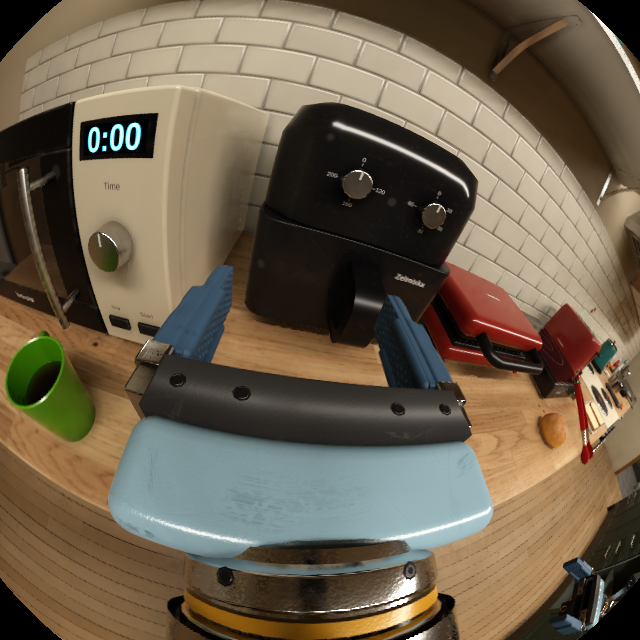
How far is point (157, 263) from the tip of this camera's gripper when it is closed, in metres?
0.14

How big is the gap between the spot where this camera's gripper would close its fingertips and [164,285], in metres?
0.14

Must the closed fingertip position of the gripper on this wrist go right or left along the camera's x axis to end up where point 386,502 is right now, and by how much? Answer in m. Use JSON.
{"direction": "right", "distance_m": 0.021}

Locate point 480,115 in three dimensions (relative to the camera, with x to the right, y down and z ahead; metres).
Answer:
(0.383, -0.488, 0.357)

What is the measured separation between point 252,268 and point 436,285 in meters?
0.24

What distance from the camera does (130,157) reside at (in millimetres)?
116

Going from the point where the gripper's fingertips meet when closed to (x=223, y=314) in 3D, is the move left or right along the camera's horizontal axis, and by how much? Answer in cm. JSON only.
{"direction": "left", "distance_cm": 4.6}

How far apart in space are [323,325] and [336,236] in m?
0.14

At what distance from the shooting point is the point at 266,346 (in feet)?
1.10

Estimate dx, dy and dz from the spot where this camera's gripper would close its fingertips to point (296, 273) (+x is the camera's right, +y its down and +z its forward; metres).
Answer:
(-0.021, -0.042, 0.138)

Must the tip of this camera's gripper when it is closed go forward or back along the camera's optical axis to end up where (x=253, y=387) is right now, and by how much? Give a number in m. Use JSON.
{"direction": "back", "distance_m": 0.091}

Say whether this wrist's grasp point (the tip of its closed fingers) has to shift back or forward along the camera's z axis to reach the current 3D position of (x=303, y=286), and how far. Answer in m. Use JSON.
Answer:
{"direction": "forward", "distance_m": 0.151}

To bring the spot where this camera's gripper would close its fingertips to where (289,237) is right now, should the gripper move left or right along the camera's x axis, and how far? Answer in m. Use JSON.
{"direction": "left", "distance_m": 0.026}

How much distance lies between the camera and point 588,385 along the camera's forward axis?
653mm

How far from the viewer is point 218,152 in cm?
21.1

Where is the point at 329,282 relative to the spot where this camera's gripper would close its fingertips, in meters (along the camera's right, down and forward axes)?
(0.019, -0.033, 0.148)

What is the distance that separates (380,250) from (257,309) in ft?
0.58

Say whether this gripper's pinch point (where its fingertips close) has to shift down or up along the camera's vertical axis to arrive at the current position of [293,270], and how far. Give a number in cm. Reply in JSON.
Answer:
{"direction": "up", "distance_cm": 4.6}

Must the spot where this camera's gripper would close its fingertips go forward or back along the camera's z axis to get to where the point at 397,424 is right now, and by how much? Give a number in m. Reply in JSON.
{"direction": "back", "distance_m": 0.092}

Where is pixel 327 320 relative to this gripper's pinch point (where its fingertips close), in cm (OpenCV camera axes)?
(1.7, 1.4, 17.6)
